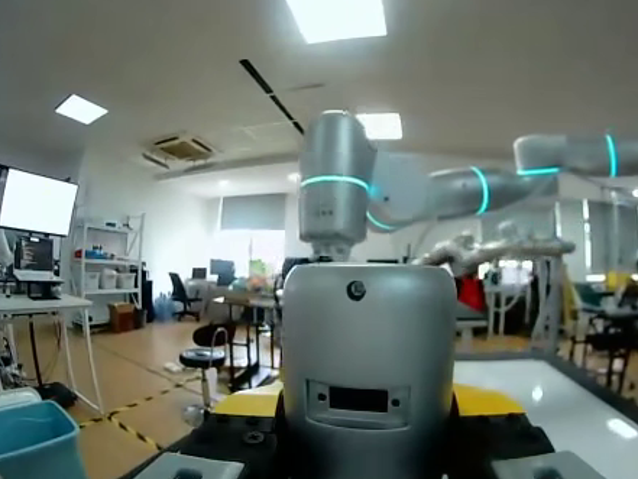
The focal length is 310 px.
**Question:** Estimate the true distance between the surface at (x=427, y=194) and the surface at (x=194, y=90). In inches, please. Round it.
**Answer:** approx. 114 inches

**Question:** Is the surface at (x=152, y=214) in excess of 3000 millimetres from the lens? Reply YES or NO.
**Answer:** YES

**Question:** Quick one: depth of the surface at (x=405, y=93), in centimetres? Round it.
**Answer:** approx. 258 centimetres

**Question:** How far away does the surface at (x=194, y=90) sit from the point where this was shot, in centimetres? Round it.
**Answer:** approx. 256 centimetres

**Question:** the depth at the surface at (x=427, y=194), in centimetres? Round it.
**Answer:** approx. 46 centimetres

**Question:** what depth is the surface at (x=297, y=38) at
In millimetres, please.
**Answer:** approx. 1943 millimetres

